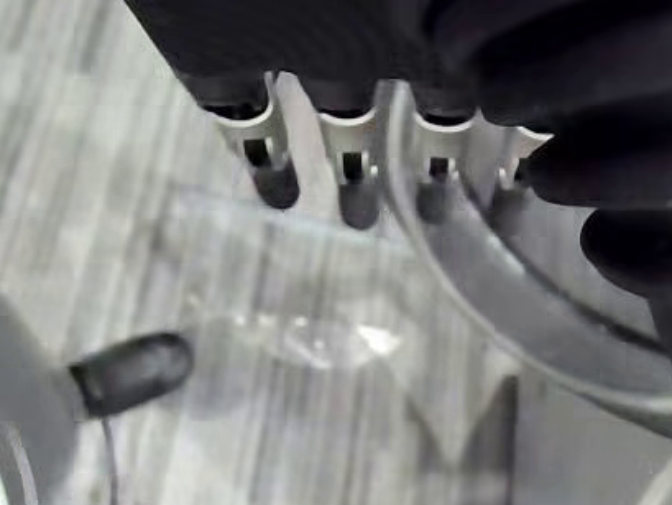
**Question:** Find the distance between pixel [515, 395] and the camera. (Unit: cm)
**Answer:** 61.5 cm or so.

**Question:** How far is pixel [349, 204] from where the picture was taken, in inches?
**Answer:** 8.2 in or so.

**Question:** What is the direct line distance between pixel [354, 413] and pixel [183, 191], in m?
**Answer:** roughly 0.330 m

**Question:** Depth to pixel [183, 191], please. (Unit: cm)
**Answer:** 62.3 cm or so.

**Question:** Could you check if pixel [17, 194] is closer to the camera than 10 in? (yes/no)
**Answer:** no

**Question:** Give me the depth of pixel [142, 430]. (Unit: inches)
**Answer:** Maybe 21.1 in.

